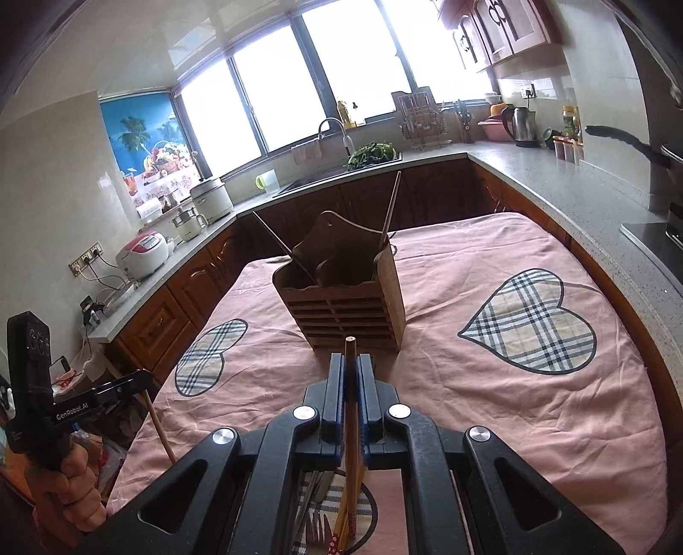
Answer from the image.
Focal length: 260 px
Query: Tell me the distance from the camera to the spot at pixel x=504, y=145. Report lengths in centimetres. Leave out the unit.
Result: 106.0
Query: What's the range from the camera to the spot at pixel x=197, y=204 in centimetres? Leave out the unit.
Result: 152.5
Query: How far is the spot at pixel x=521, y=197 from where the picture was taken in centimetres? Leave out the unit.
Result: 60.0
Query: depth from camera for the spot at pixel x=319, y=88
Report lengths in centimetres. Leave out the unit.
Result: 157.0
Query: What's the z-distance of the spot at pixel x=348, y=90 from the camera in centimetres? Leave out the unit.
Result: 156.3
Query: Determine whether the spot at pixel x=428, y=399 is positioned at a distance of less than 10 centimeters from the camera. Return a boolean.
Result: false
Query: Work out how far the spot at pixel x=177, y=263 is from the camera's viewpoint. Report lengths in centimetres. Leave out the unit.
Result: 109.6
